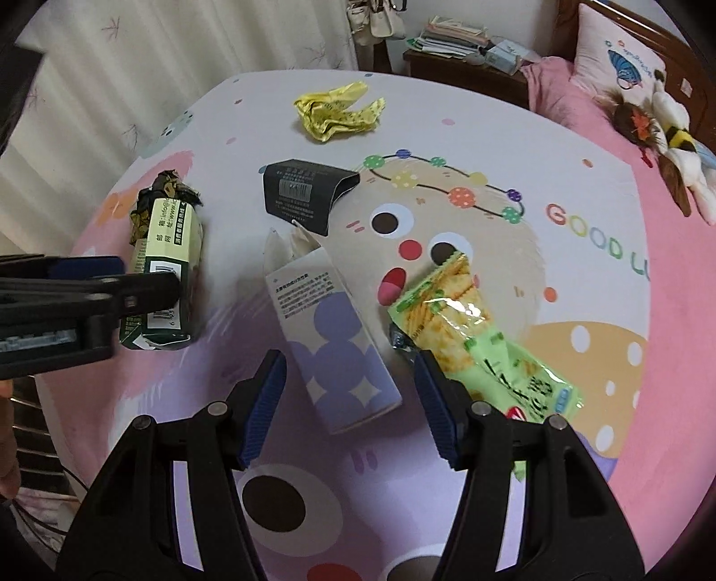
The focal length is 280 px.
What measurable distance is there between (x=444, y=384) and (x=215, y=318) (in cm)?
15.2

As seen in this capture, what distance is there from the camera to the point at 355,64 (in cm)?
81.3

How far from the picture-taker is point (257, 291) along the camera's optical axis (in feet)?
0.576

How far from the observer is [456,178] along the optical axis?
0.192 m

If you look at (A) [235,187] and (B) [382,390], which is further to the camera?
(A) [235,187]

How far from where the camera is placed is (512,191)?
0.180m

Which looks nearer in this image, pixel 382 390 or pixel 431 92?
pixel 382 390

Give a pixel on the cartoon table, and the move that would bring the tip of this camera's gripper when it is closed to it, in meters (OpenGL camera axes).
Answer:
[581,224], offset (0.182, 0.081, -0.030)

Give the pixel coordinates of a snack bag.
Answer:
(474,339)

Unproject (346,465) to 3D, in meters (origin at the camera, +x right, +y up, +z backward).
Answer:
(-0.003, -0.099, -0.124)

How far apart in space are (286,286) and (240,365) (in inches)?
2.61

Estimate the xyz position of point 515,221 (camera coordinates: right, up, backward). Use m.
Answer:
(0.116, 0.041, -0.169)

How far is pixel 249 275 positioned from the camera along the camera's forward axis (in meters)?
0.182

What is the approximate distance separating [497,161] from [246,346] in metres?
0.240

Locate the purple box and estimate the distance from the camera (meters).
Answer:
(336, 349), 0.116 meters

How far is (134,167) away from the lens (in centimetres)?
31.0

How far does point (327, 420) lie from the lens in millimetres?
104

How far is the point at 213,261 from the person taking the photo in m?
0.193

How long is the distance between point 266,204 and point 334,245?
65 millimetres

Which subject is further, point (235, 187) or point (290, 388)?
point (235, 187)
